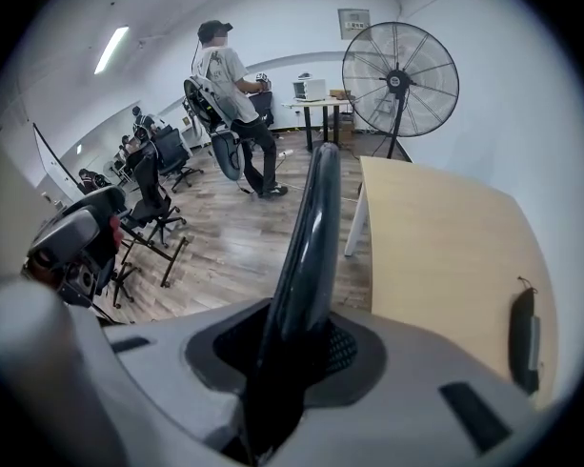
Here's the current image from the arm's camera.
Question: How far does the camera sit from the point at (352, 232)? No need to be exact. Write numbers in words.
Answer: eighty-seven centimetres

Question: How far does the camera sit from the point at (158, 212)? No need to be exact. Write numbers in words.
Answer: one hundred twenty-eight centimetres

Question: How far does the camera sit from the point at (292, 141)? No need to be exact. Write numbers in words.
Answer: two hundred forty-two centimetres

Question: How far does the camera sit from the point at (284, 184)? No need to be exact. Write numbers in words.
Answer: one hundred seventy-one centimetres

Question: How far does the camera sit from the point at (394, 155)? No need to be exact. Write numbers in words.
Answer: one hundred seventy-nine centimetres

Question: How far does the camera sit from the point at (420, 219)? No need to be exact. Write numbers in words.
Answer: thirty-four centimetres

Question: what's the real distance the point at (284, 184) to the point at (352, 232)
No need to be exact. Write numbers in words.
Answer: one hundred thirteen centimetres

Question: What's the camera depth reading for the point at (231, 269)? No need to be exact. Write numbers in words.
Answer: one hundred eighteen centimetres

